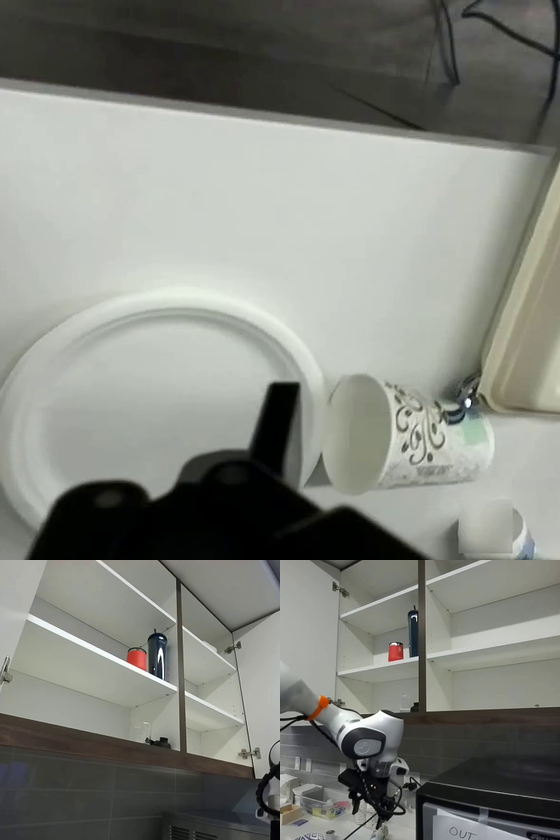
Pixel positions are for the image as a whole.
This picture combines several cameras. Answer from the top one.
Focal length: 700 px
(1) the small tapered white paper cup at (412,436), width
Solution: 2.7 inches
(2) Need the small tapered white paper cup at (412,436)'s length.
Solution: 5.1 inches
(3) What distance is the broad rimmed white plate at (133,390) from the camera at?
Solution: 18.6 inches
